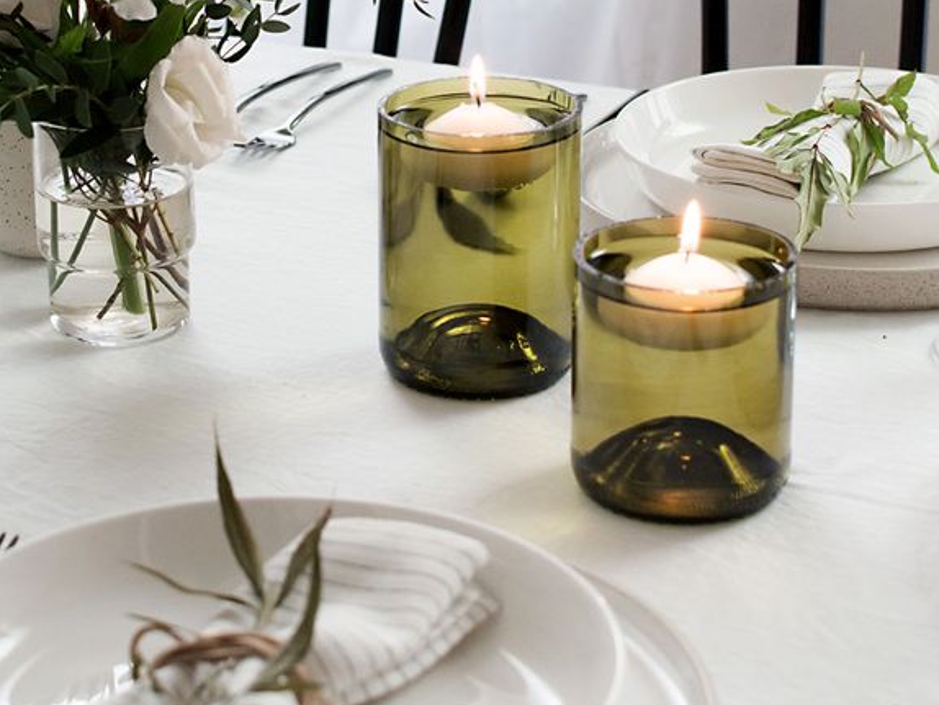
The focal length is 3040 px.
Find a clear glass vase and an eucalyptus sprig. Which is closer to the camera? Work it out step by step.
Clear glass vase: pixel (113, 236), depth ≈ 125.3 cm
Eucalyptus sprig: pixel (238, 633), depth ≈ 91.2 cm
Compare the depths: 91.2 < 125.3
Closer: eucalyptus sprig
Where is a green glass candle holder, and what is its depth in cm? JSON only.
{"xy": [478, 241], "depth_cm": 118.6}
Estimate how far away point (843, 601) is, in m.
1.04
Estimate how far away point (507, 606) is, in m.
0.98
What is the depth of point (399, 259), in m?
1.19
